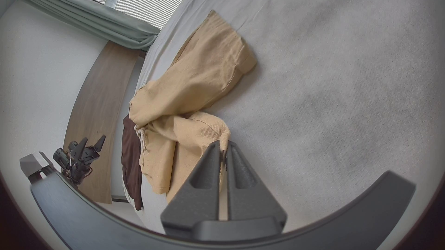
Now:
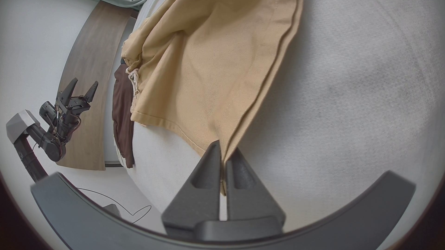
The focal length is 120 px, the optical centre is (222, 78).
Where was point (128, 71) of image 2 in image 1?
[135, 128]
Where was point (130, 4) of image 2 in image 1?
[137, 46]
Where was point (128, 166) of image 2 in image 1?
[137, 208]
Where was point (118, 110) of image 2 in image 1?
[127, 158]
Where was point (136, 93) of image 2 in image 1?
[143, 149]
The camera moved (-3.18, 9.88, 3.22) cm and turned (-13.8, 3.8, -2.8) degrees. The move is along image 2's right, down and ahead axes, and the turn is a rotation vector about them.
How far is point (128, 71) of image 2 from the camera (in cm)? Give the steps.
Match in image 1: (135, 128)
Lens distortion: too large to triangulate
Estimated depth ≈ 32.3 cm
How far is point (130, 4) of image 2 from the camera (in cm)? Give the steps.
Match in image 1: (137, 46)
Lens distortion: too large to triangulate
Estimated depth ≈ 88.5 cm
